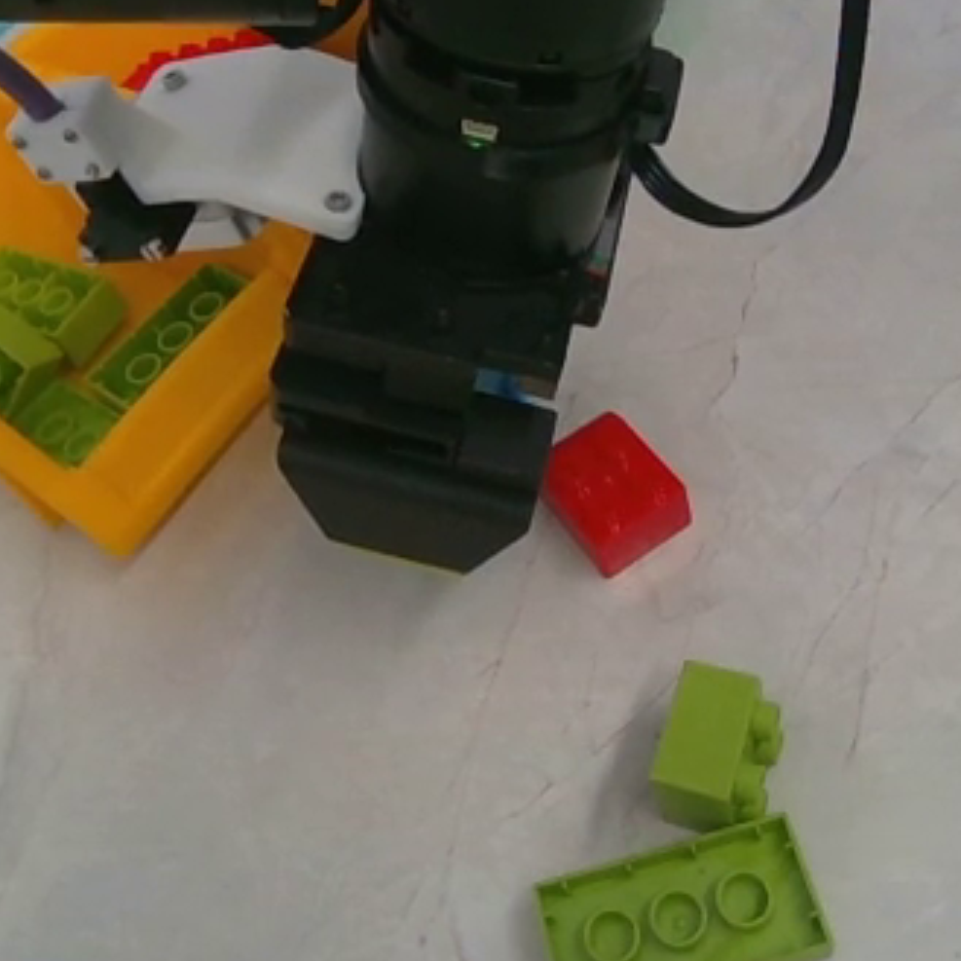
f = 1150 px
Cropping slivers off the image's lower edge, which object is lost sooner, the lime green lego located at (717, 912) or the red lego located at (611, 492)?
The lime green lego.
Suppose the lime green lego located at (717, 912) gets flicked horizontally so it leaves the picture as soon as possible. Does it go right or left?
Right.
